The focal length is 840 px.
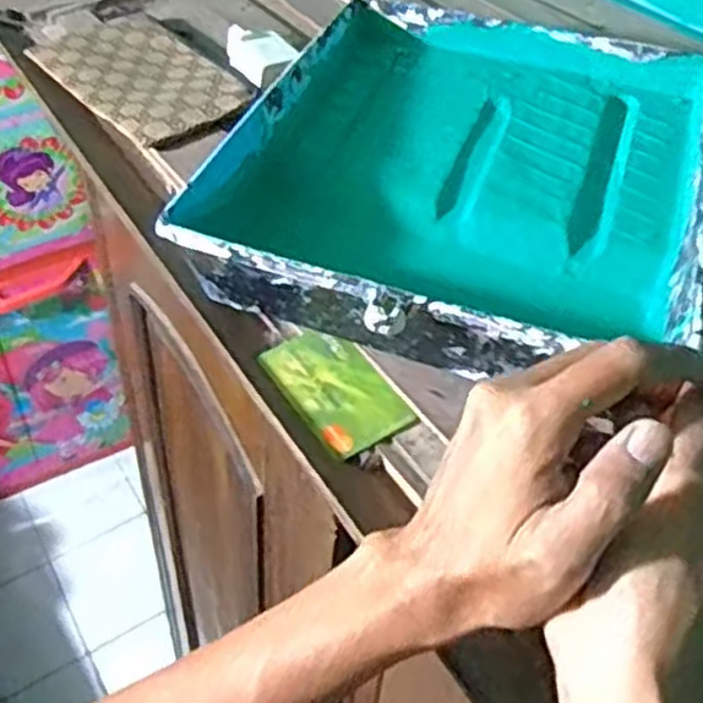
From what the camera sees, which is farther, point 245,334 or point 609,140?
point 609,140

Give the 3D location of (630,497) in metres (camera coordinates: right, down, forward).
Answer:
(0.086, 0.044, 0.286)

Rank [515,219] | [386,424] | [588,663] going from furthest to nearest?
[515,219]
[386,424]
[588,663]

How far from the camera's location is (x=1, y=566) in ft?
7.912

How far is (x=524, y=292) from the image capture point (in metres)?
0.532

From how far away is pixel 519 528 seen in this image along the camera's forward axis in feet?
1.012

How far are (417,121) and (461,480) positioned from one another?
351 millimetres

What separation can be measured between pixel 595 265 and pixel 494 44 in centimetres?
22.9

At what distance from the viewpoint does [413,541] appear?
1.148 feet

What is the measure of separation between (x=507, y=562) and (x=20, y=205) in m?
1.829

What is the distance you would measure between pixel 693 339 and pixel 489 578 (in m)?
0.181

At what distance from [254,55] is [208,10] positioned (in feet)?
0.529

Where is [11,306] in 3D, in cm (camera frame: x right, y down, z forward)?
(-85.1, -11.1, 203.7)

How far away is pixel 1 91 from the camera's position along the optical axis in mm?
1686

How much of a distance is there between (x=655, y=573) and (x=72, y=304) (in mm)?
2077

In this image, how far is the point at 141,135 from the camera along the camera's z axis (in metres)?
0.632

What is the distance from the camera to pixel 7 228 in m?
1.887

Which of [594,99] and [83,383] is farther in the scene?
[83,383]

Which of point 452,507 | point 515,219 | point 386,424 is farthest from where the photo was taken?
point 515,219

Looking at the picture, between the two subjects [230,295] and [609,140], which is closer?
[230,295]

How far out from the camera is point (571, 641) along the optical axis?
316mm

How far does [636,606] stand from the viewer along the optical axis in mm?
294

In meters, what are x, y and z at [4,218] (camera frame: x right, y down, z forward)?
(-0.809, -0.308, 1.870)
